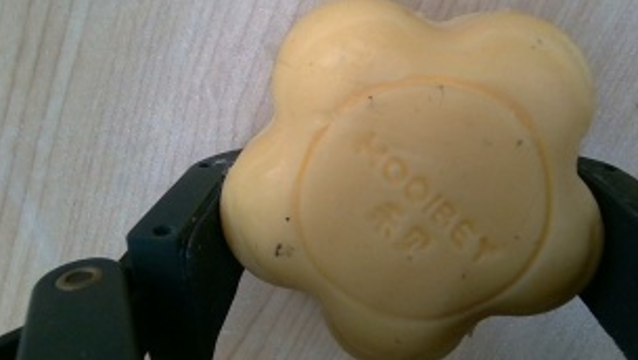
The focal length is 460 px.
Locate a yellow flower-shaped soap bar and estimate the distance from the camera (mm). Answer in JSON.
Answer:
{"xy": [413, 176], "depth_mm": 61}

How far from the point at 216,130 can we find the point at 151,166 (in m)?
0.018

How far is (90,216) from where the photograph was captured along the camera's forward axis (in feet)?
0.371

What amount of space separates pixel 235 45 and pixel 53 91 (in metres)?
0.043

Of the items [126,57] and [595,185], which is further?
[126,57]

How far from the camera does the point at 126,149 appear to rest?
108mm

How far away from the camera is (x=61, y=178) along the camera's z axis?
11.1 cm

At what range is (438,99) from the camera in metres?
0.060

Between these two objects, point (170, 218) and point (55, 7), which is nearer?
point (170, 218)

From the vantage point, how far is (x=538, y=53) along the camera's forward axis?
0.198 feet

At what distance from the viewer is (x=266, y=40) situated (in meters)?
0.097

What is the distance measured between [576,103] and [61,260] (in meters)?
0.118

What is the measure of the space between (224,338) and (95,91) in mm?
67

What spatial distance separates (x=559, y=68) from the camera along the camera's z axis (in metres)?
0.060

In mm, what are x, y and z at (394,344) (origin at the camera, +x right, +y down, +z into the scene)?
(11, 24, 67)

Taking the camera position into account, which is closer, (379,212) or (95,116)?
(379,212)

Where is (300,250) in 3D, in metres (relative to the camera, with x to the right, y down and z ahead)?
(-0.003, 0.010, 0.066)

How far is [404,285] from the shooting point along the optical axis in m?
0.064
